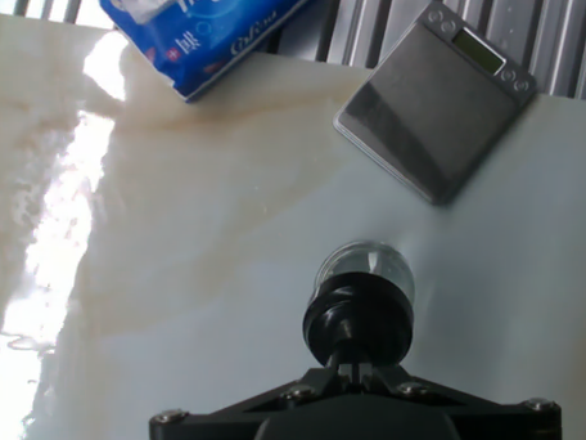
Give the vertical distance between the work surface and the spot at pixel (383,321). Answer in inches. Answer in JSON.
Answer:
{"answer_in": 6.3}
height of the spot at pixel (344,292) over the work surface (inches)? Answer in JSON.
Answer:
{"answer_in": 6.1}
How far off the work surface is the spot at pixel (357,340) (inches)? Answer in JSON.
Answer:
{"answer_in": 6.6}
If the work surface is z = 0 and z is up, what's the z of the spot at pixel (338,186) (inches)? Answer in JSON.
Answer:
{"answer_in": 0.0}
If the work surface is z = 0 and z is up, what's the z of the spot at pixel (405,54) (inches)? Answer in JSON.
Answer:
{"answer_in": 0.7}
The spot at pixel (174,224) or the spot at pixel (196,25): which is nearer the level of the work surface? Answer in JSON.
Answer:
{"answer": "spot at pixel (174,224)"}
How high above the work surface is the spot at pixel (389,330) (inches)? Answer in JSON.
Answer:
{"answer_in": 6.2}
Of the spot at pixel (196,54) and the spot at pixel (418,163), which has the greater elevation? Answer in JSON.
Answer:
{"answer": "spot at pixel (196,54)"}
